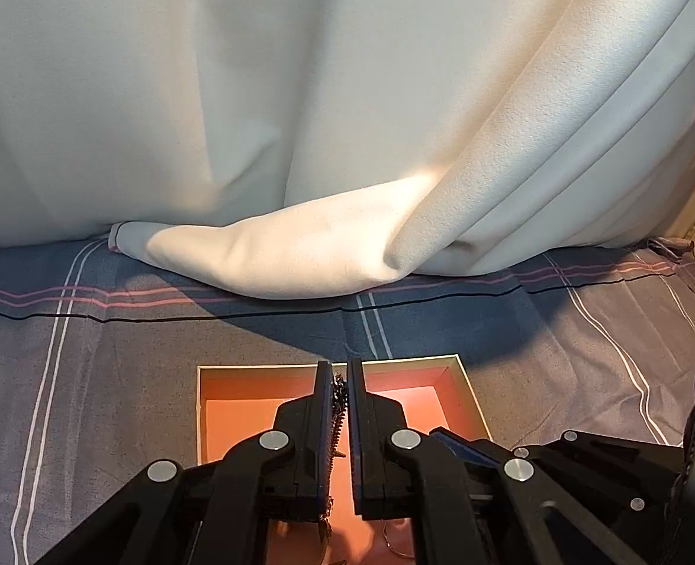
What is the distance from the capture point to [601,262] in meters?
0.510

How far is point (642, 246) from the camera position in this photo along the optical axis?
1.964ft

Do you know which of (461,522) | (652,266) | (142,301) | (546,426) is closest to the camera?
(461,522)

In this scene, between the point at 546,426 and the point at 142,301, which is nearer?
the point at 546,426

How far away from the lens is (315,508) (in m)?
0.069

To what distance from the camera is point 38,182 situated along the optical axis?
0.225 m

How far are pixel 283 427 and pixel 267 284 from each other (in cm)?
18.1

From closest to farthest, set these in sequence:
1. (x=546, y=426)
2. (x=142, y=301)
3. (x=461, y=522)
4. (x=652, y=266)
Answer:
(x=461, y=522) → (x=546, y=426) → (x=142, y=301) → (x=652, y=266)

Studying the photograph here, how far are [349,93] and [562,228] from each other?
0.242m

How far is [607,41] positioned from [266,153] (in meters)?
0.298

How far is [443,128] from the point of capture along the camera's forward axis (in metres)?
0.236

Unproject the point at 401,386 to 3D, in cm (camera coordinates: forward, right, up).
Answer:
(29.9, 4.6, -8.8)

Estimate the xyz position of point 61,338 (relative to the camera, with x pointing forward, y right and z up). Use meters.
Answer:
(0.260, -0.267, -0.054)

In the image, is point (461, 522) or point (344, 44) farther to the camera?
point (344, 44)

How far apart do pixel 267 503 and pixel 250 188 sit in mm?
327

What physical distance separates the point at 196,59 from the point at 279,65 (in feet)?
0.218

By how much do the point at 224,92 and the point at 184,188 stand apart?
99 mm

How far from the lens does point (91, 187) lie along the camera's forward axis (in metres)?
0.262

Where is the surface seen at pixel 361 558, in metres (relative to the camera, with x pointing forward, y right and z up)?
(0.195, 0.010, -0.187)

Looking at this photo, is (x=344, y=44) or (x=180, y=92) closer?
(x=344, y=44)

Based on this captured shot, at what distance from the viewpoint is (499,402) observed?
12.09 inches

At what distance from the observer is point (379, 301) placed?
36.9 centimetres

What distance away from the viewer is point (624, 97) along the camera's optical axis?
0.556 ft
